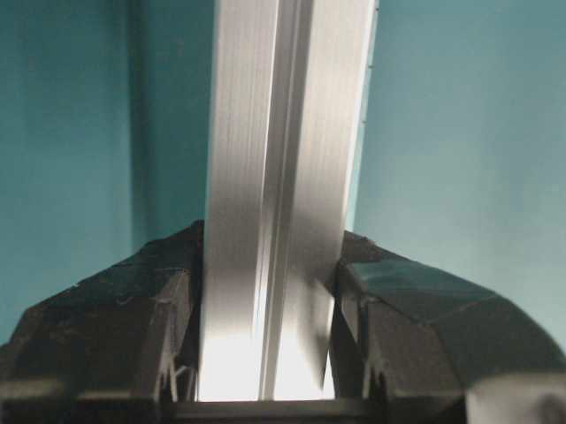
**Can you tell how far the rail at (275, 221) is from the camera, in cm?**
12.2 centimeters.

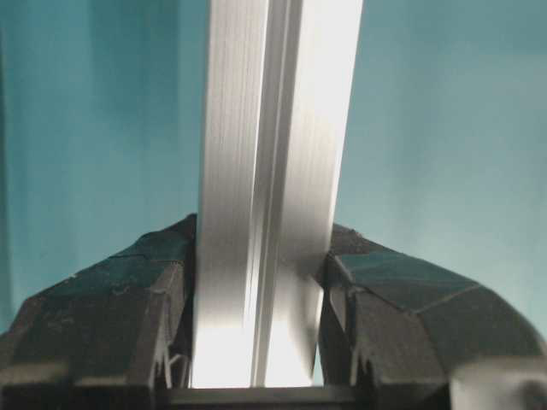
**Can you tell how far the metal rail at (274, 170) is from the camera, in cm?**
11.8 centimeters.

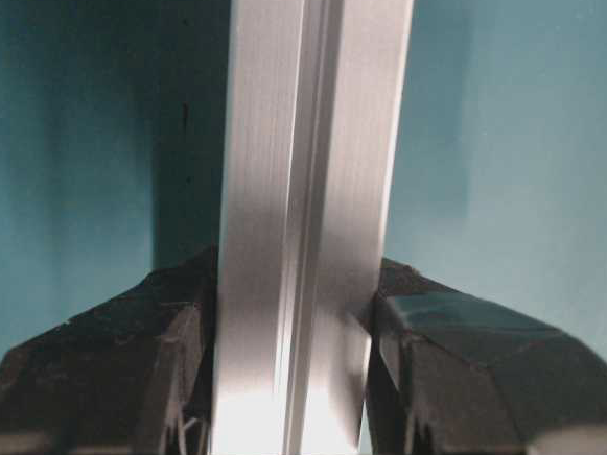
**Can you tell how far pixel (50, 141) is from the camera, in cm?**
15.2 centimeters.

